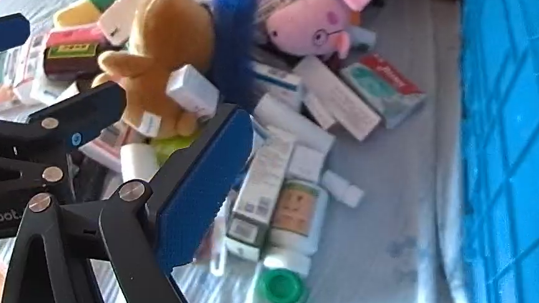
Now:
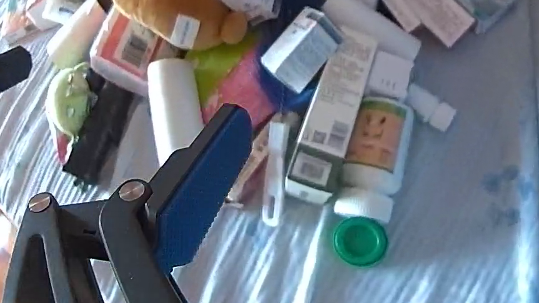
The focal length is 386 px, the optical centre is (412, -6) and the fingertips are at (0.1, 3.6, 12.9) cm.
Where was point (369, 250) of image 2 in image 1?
[288, 294]
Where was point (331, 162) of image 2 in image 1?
[258, 226]
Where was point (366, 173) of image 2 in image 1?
[287, 237]
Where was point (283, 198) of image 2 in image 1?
[226, 255]
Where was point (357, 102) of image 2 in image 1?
[279, 183]
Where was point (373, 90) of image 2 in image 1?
[293, 175]
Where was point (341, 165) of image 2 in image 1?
[268, 229]
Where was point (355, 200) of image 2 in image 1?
[279, 256]
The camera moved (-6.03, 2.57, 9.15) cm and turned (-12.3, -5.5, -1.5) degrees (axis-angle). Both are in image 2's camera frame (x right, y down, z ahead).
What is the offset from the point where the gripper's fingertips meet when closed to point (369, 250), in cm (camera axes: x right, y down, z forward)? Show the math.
Same point in image 1: (288, 294)
Lens distortion: too large to triangulate
Depth ≈ 23.2 cm
Right of the camera ≈ -3.0 cm
Down from the camera ≈ 18.4 cm
From the fingertips = (right, down, depth) - fingertips = (-3.0, 18.4, 23.2) - (0.1, 3.6, 12.9) = (-3.1, 14.8, 10.3) cm
Is that point where the fingertips would close? no
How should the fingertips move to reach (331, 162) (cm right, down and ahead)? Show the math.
Same point in image 1: (258, 226)
Lens distortion: too large to triangulate
Depth ≈ 24.9 cm
Right of the camera ≈ -5.6 cm
Down from the camera ≈ 11.7 cm
From the fingertips = (right, down, depth) - fingertips = (-5.6, 11.7, 24.9) - (0.1, 3.6, 12.9) = (-5.7, 8.1, 12.0) cm
Is that point where the fingertips would close? no
